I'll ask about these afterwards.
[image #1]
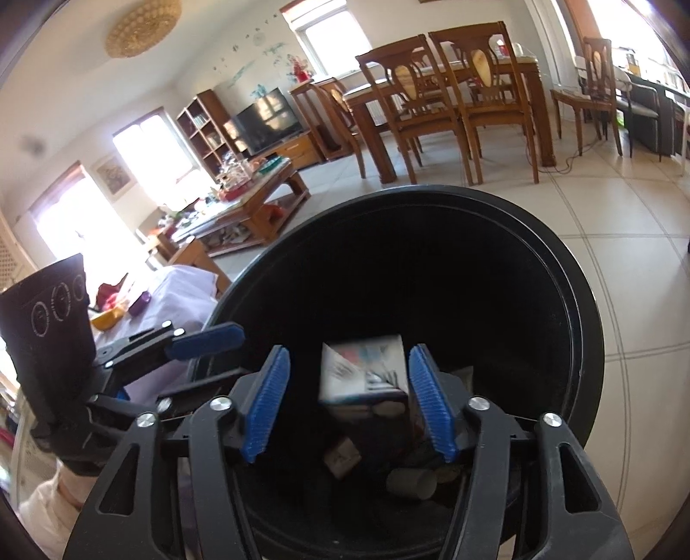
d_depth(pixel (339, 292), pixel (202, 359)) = 7.8 cm
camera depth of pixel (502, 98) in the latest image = 108.7 cm
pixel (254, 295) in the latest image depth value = 25.5 cm
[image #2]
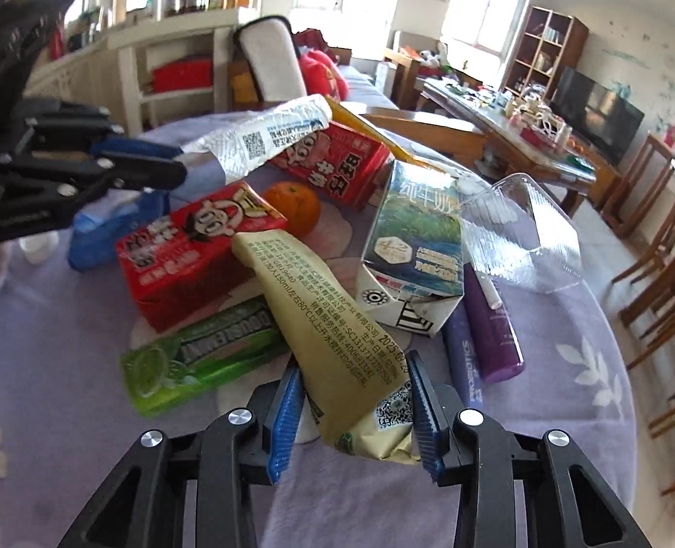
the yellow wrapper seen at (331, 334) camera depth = 10.4 cm
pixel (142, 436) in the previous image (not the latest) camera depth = 5.3 cm
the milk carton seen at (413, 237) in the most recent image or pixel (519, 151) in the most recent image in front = The milk carton seen at (413, 237) in the most recent image
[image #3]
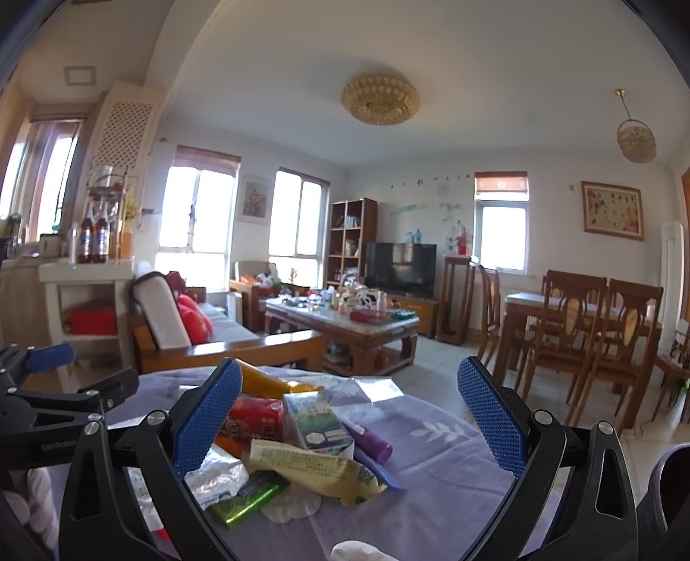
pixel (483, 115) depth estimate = 223.7 cm
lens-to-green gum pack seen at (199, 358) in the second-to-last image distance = 11.2 cm
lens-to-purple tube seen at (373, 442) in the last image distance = 24.4 cm
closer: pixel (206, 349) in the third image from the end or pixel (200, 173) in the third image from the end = Pixel (206, 349) in the third image from the end
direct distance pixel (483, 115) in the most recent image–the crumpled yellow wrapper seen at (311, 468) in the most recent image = 333.2 cm
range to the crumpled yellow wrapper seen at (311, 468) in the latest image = 17.0 cm
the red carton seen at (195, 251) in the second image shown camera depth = 13.1 cm
